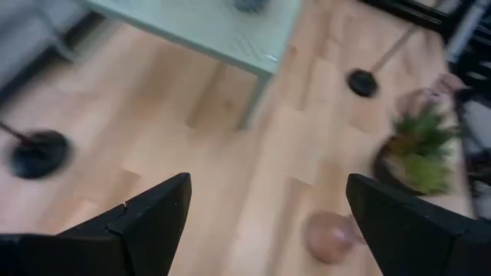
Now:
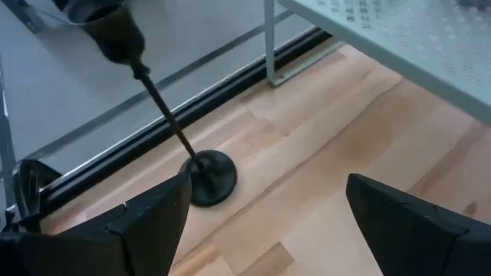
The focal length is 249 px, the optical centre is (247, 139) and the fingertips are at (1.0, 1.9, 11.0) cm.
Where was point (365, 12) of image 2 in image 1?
out of view
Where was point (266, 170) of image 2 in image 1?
[92, 128]
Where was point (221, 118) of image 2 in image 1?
[29, 98]
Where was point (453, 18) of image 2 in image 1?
out of view
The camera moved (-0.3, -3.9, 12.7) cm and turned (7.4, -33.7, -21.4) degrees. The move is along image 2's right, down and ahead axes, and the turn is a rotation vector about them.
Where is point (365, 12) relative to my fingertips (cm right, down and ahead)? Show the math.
Same point in image 1: out of view, so can't triangulate
Estimated depth ≈ 19.7 cm
Right of the camera ≈ 9.4 cm
Down from the camera ≈ -10.2 cm
Offset = (right, down, depth) − fingertips = (9.4, -10.2, 19.7) − (1.0, 1.9, 11.0) = (8.4, -12.1, 8.7) cm
Is that point where the fingertips would close? no
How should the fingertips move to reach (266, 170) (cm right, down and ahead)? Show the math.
Same point in image 1: (92, 128)
Lens distortion: small
Corrected for the turn = (92, 128) rotated by (-7.4, 33.7, 21.4) degrees = (259, 137)
Shift in y = 137 − 170 = -33 px
Pixels from centre = 137 − 139 = -2 px
Depth = (focal length × move down − pixels from centre × move ahead) / shift = (249 × (-3.9) − (-2) × 12.7) / (-33) = (-971.1 − (-25.4)) / (-33) = -945.7 / (-33) = 28.7 cm
Right of the camera = (x − centre x) × depth / focal length = (266 − 247) × 28.7 / 249 = 2.2 cm
Down from the camera = (y − centre y) × depth / focal length = (170 − 139) × 28.7 / 249 = 3.6 cm
Offset = (right, down, depth) − fingertips = (2.2, 3.6, 28.7) − (1.0, 1.9, 11.0) = (1.2, 1.7, 17.7) cm
Is that point where the fingertips would close? no
